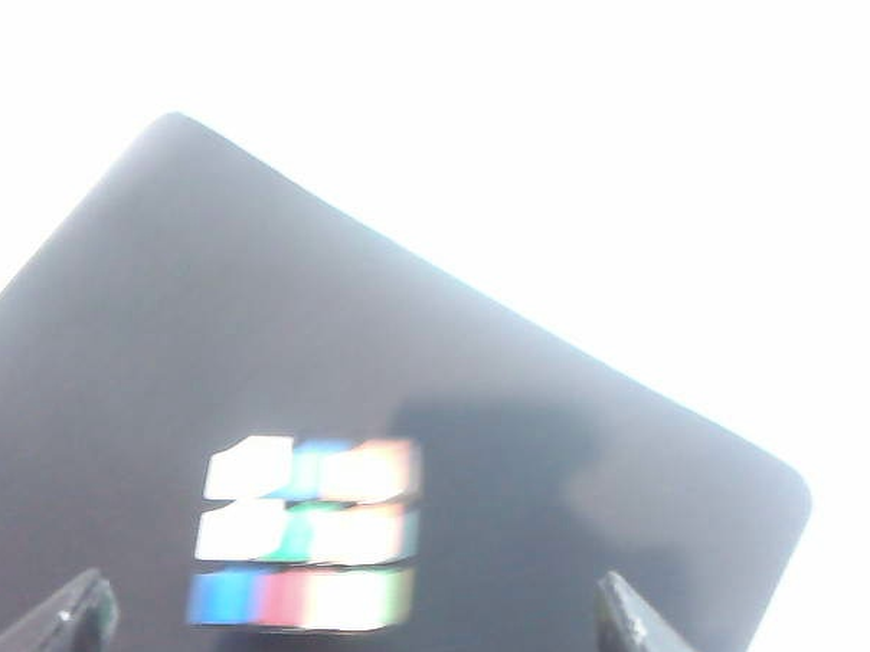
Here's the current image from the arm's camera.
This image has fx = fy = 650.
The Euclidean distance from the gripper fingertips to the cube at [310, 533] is 123 mm.
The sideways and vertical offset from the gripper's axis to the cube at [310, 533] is 28 mm left and 83 mm down.
